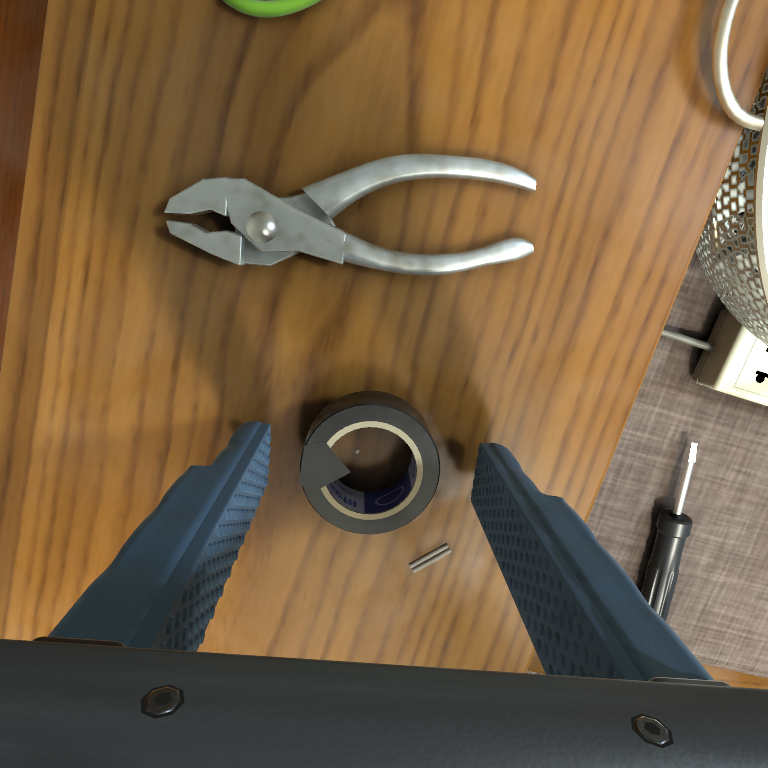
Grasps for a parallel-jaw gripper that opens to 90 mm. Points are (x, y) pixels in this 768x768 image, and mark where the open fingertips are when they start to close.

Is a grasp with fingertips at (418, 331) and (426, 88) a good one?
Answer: Yes

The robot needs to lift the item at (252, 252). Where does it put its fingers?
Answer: [[350, 88], [363, 333]]

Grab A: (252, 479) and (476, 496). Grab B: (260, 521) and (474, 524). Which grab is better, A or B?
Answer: A

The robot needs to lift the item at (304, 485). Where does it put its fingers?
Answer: [[275, 460], [464, 451]]

